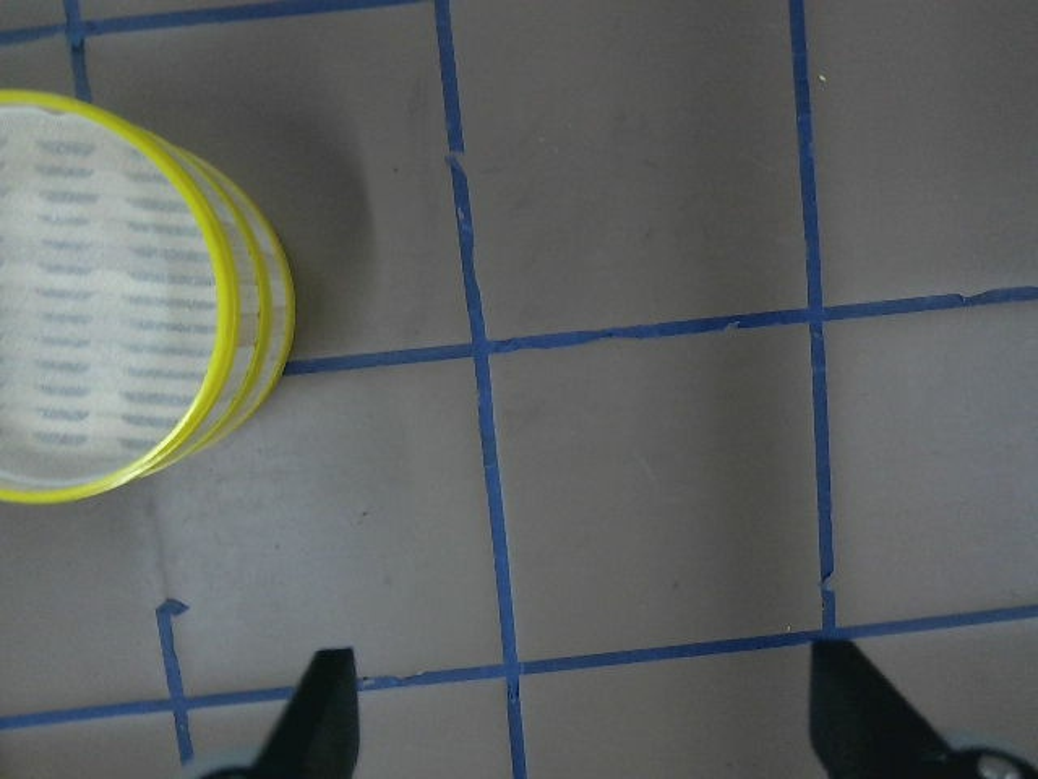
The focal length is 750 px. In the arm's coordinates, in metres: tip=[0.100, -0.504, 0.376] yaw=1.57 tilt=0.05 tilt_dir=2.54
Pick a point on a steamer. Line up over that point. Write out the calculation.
Steamer: at (99, 292)
Going straight down, the gripper lands at: (525, 436)
Offset right in the picture ≈ -0.243 m
Offset up in the picture ≈ 0.101 m
Picture right, in the arm's axes = (cos(yaw), sin(yaw)) = (cos(1.57), sin(1.57)) = (0.001, 1.000)
Picture up, in the arm's axes = (-sin(yaw), cos(yaw)) = (-1.000, 0.001)
Move = offset right * picture right + offset up * picture up = -0.243 * (0.001, 1.000) + 0.101 * (-1.000, 0.001) = (-0.101, -0.243) m
Target = tip + move = (0.100, -0.504) + (-0.101, -0.243) = (-0.001, -0.747) m
Distance to move = sqrt((-0.101)^2 + (-0.243)^2) = 0.263 m
Lined up to begin with (within 0.02 m)? 0.263 >= 0.02, so no
